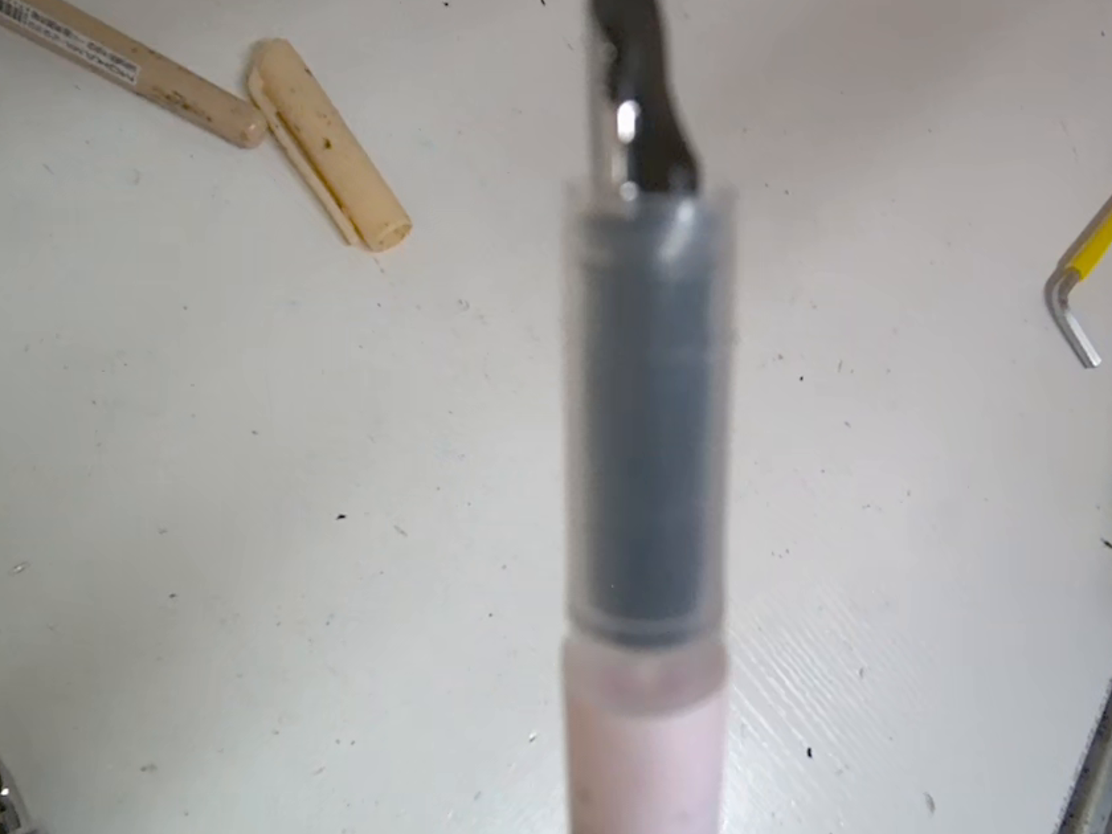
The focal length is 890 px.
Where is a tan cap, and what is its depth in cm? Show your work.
Position in the image: (328, 140)
Edge pixels: (252, 46), (391, 247)
Size in pixels = sqrt((391 - 252)**2 + (247 - 46)**2) = 244 px
Actual size ~ 6.2 cm
Distance = focal length * actual size / size in pixels = 890 * 6.2 / 244 = 22.6 cm
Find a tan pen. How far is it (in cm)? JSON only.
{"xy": [64, 21], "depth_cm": 21.4}
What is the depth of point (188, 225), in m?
0.223
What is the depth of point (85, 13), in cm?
22.6
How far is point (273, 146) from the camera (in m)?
0.240
